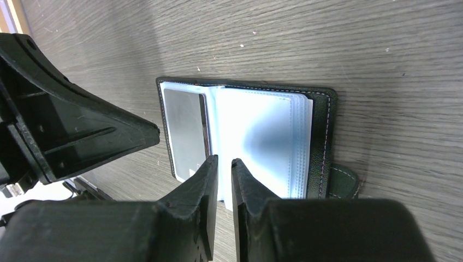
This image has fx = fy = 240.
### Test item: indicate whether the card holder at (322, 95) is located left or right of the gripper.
Going by the photo, right.

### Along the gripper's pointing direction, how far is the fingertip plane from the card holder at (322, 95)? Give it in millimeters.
The card holder at (322, 95): 9 mm.

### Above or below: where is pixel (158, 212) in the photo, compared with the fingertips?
In the photo, pixel (158, 212) is below the fingertips.

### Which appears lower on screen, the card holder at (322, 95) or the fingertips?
In the image, the fingertips appear lower than the card holder at (322, 95).

